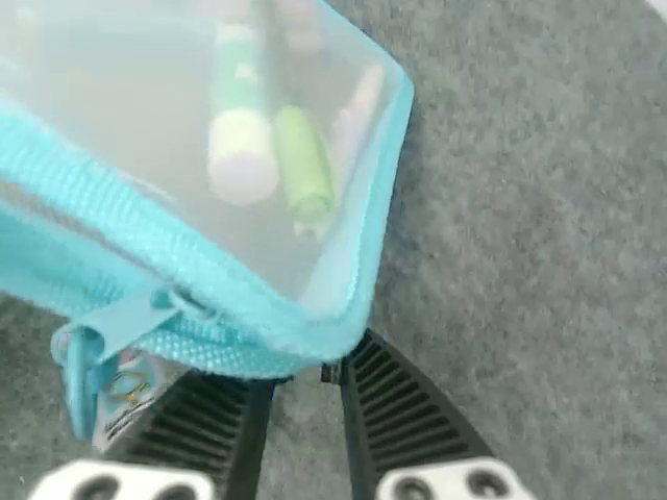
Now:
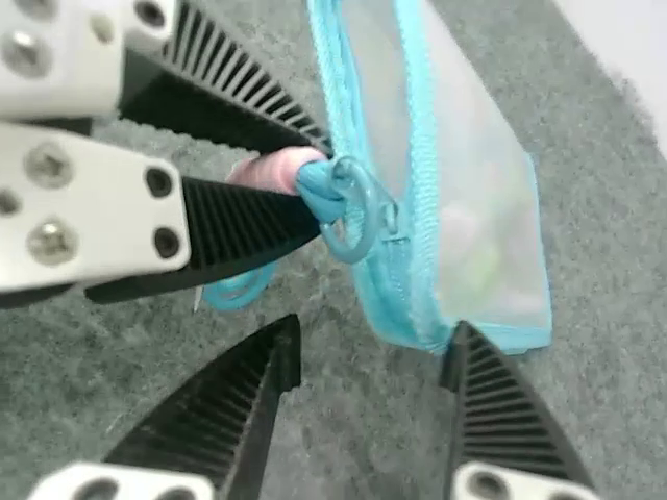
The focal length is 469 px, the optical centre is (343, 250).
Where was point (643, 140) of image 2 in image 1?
out of view
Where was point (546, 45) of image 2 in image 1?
out of view
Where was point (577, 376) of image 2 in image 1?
[495, 270]
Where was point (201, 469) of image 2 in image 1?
on the gripper
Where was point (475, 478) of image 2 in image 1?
on the gripper
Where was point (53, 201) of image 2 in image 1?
out of view
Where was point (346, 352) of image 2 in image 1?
hidden
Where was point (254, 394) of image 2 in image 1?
on the gripper
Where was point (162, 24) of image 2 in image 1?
out of view
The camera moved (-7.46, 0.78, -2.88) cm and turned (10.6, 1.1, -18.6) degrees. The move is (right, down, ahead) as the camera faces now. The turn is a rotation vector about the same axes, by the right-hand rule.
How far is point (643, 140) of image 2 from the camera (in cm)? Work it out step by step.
Same point in image 1: out of view, so can't triangulate
Depth by eye ~ 36.9 cm
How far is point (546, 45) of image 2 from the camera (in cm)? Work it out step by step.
Same point in image 1: out of view, so can't triangulate
Depth by eye ~ 36.8 cm
